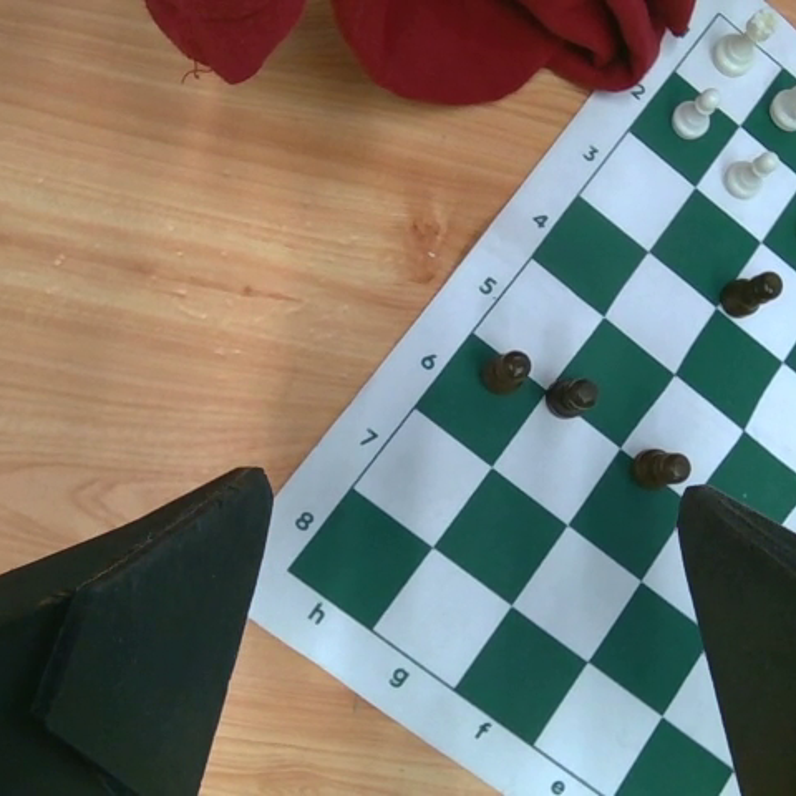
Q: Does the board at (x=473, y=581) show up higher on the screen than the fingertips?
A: no
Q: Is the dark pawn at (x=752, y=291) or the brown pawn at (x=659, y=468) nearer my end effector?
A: brown pawn
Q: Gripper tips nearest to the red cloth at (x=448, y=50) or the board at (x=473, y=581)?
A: board
